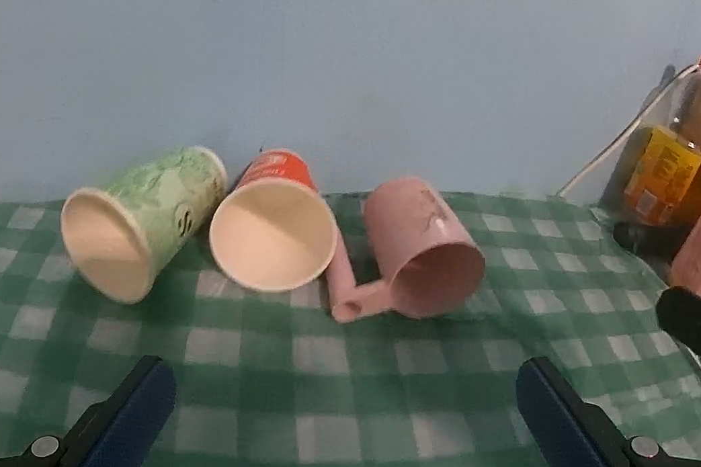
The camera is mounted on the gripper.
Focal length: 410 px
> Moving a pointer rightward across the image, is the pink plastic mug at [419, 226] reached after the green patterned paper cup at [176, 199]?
Yes.
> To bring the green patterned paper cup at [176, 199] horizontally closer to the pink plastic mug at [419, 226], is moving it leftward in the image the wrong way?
Yes.
